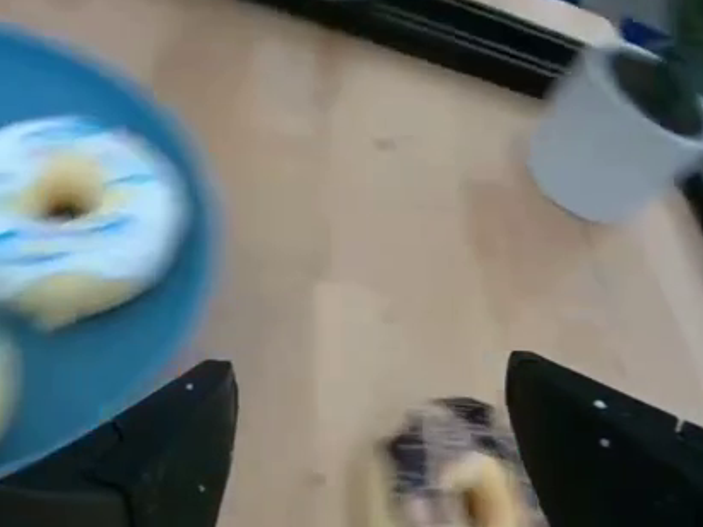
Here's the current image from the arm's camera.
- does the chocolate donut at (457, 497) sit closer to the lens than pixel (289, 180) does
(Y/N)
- Y
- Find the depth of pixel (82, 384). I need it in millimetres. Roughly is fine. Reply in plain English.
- Pixel (82, 384) is at a depth of 164 mm.
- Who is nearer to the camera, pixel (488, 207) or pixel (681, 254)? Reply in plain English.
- In the comparison between pixel (488, 207) and pixel (681, 254), the closer to the camera is pixel (488, 207).
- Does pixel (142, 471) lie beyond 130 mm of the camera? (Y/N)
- N
